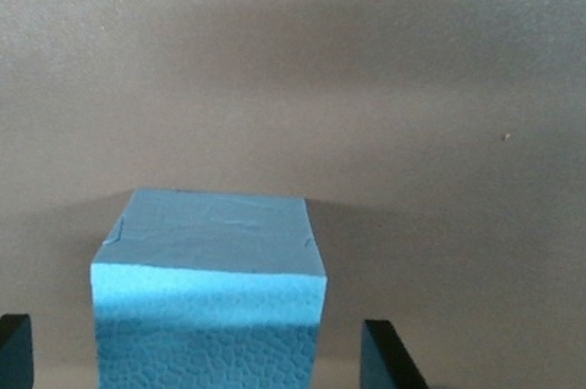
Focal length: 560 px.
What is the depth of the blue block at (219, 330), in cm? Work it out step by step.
Actual size: about 5.5 cm
Opposite edges: (94, 323), (317, 337)
Apparent size = sqrt((317 - 94)^2 + (337 - 323)^2) = 223 px
Depth = focal length * actual size / apparent size = 560 * 5.5 / 223 = 13.8 cm
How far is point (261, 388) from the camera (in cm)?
14.0
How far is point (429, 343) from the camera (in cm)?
20.4
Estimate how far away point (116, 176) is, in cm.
19.3
